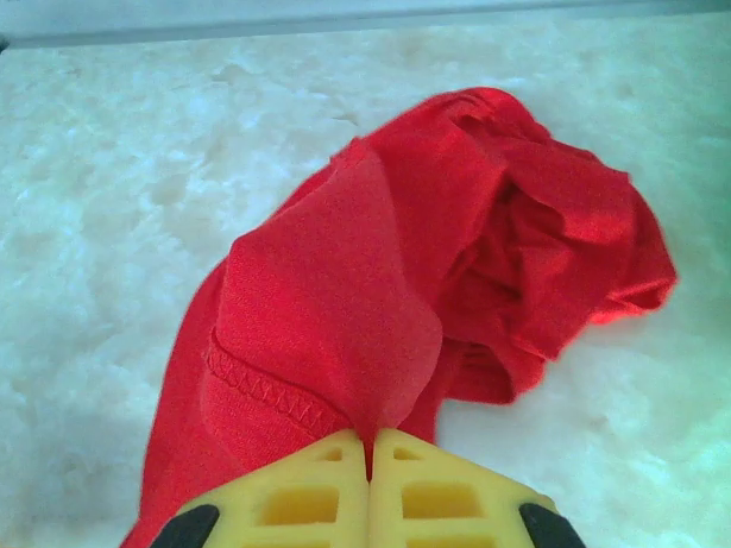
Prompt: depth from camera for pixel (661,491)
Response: 25.4cm.

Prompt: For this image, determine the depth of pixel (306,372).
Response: 10.9cm.

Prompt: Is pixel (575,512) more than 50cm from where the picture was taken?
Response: No.

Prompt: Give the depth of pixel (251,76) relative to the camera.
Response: 47.3cm.

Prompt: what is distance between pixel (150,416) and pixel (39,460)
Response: 9.4cm.

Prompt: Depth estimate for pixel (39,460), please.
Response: 34.6cm.

